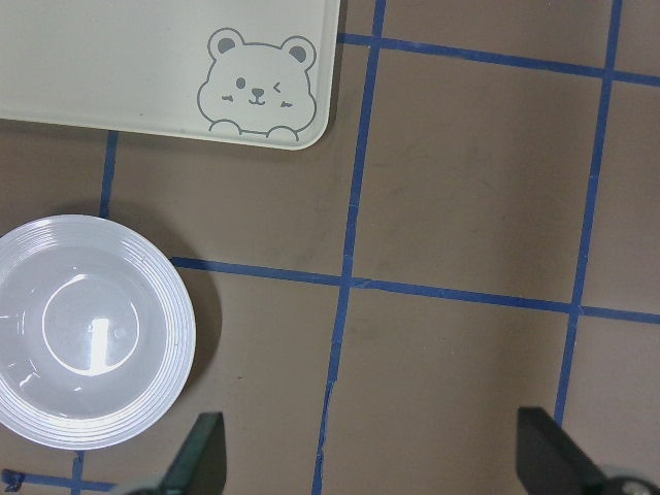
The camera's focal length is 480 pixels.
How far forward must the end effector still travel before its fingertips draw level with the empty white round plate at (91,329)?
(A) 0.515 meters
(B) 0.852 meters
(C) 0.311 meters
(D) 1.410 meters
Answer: (C)
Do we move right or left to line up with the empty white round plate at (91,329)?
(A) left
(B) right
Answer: (A)
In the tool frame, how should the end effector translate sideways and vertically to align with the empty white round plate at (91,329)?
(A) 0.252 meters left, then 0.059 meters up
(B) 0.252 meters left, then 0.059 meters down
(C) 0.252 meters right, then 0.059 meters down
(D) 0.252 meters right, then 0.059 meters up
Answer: (B)
